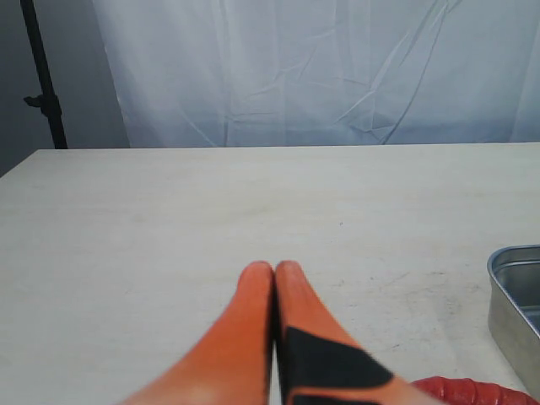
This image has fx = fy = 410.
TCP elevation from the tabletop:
8in
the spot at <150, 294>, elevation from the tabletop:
0in
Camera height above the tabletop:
11in
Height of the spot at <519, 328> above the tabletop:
2in
